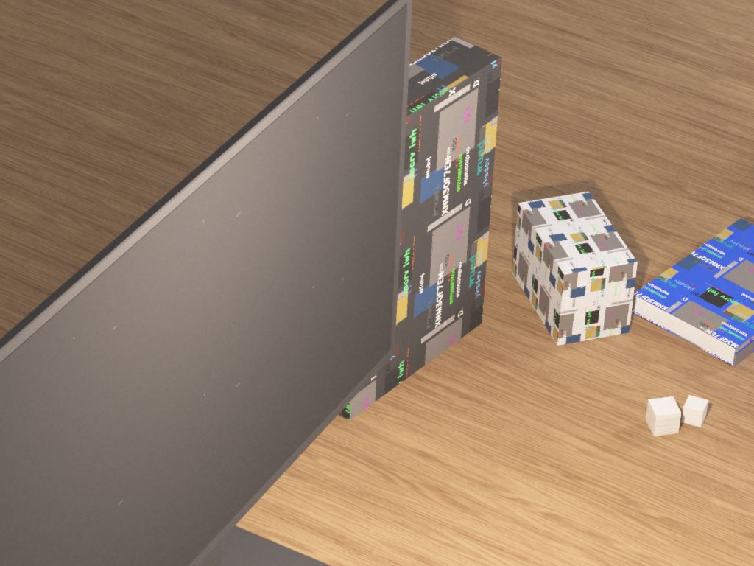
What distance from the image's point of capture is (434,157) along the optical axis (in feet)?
7.13

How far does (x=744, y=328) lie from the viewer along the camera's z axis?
92.03 inches

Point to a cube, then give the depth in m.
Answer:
[694, 410], 2.247 m

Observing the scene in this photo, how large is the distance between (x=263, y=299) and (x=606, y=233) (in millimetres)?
533

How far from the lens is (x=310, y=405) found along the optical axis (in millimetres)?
2052

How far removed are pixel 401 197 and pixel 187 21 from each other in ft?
2.51

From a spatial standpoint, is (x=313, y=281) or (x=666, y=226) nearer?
(x=313, y=281)

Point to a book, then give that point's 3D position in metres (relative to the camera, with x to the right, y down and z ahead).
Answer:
(708, 295), at (0.309, 0.012, 2.376)

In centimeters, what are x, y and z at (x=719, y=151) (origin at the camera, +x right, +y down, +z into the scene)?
(35.1, -13.5, 261.1)

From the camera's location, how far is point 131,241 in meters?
1.69

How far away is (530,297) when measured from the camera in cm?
239.0

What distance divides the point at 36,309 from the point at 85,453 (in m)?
0.15

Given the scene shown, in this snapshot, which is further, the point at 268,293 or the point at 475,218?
the point at 475,218

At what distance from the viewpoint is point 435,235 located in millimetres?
2228

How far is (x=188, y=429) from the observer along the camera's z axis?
6.115ft

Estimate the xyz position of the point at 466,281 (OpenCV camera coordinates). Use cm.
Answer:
(8.1, -0.1, 230.7)

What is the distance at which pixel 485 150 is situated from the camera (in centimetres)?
223.6

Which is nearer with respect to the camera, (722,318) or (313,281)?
(313,281)

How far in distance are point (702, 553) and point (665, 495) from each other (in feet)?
0.25
